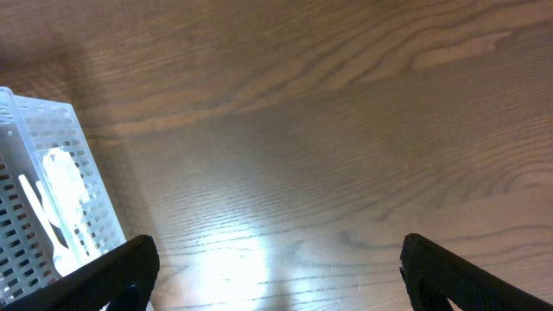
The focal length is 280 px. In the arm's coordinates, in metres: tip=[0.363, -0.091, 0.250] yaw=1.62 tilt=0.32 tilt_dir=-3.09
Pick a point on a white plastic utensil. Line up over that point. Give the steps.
White plastic utensil: pixel (66, 263)
Going straight down, the gripper lands at: (275, 160)
Error right in the picture ~ -0.277 m
Error up in the picture ~ -0.139 m
Picture right, in the arm's axes = (cos(yaw), sin(yaw)) = (cos(1.62), sin(1.62)) = (-0.049, 0.999)
Picture up, in the arm's axes = (-sin(yaw), cos(yaw)) = (-0.999, -0.049)
Move = error right * picture right + error up * picture up = -0.277 * (-0.049, 0.999) + (-0.139) * (-0.999, -0.049) = (0.152, -0.270) m
New position = tip + move = (0.363, -0.091) + (0.152, -0.270) = (0.515, -0.361) m
Distance to move = sqrt(0.152**2 + (-0.270)**2) = 0.310 m
Lined up before moving (within 0.02 m)? 0.310 >= 0.02, so no
